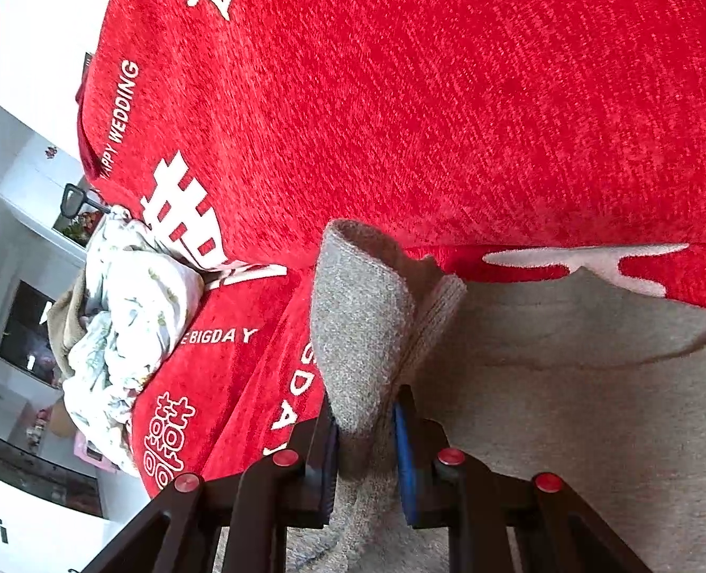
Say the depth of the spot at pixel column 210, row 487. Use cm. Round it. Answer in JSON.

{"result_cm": 7}

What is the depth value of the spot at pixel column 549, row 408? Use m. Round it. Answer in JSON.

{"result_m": 0.15}

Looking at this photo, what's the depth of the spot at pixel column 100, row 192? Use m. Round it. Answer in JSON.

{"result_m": 0.71}

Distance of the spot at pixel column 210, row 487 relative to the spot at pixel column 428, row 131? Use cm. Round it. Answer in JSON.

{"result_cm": 19}

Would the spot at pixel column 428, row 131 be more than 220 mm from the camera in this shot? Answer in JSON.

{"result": false}

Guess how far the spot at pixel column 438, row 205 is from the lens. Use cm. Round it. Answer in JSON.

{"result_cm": 21}

